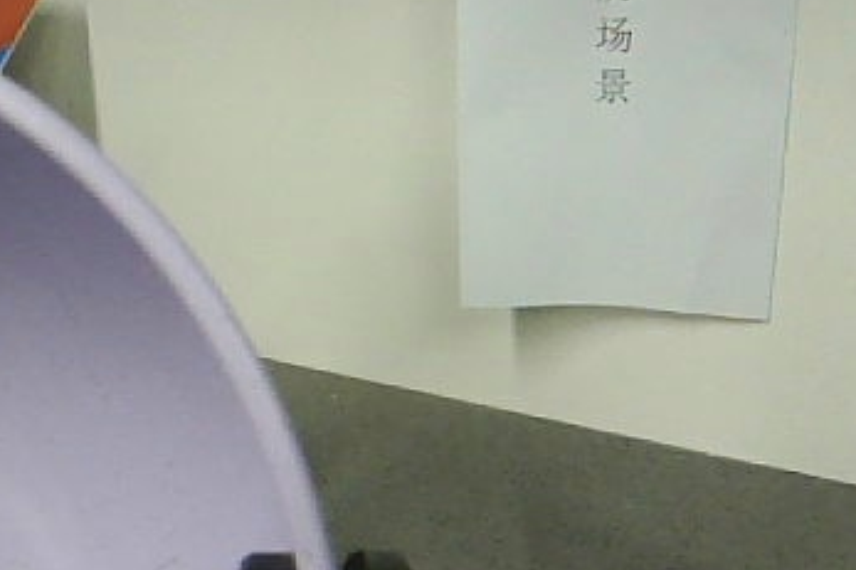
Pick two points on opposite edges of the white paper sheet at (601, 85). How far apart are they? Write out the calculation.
True size ≈ 20.4 cm
Edges: (460, 85), (788, 85)
Size in the image = 788 - 460 = 328 px
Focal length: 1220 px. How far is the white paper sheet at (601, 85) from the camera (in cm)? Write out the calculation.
Depth = focal length · true size / size in the image = 1220 · 20.4 / 328 = 75.9 cm
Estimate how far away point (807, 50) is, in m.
0.743
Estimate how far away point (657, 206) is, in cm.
82.6
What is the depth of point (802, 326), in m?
0.815
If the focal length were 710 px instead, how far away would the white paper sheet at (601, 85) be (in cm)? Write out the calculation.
Depth = focal length · true size / size in the image = 710 · 20.4 / 328 = 44.2 cm
